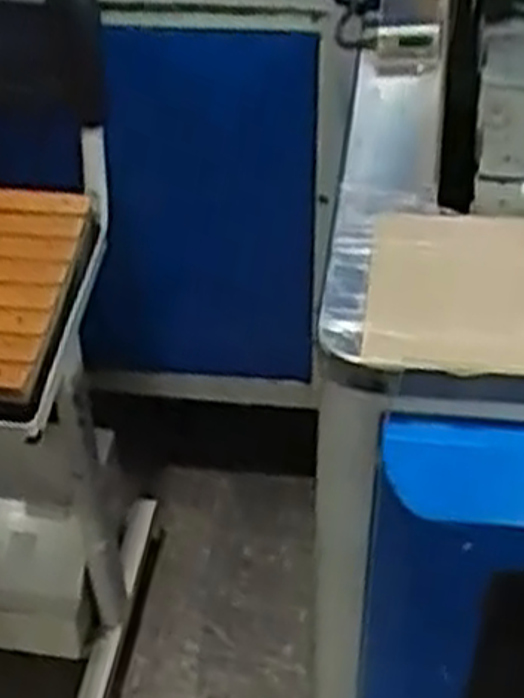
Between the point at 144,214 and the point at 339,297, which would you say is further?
the point at 144,214

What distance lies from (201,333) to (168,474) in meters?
0.272

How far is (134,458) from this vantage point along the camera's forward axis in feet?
5.724

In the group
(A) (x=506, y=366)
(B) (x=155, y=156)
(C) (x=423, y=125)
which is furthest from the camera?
(B) (x=155, y=156)

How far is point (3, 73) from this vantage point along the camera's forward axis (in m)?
1.169

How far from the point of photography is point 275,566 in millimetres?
1620

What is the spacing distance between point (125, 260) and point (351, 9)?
1.688ft

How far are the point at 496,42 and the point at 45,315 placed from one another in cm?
49.9

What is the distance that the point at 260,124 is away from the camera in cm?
132.9

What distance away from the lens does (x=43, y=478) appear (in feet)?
4.563

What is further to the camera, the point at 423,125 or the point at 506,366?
the point at 423,125

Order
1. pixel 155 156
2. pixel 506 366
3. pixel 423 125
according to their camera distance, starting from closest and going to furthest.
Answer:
pixel 506 366 → pixel 423 125 → pixel 155 156

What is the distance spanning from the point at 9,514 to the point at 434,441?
707 mm

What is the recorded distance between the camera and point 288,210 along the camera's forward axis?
4.575ft

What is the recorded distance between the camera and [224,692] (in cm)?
148.3

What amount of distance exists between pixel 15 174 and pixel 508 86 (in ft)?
1.580

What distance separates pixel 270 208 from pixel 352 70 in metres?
0.290

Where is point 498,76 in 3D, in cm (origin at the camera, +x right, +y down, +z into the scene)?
(22.3, -25.4, 118.9)

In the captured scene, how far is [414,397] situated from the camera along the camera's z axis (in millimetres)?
849

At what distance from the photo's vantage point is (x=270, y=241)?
1.435 m

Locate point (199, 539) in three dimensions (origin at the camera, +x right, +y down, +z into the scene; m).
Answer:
(-0.090, 0.275, 1.682)

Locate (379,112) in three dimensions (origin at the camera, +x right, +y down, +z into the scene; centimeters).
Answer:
(10.5, -21.1, 112.7)
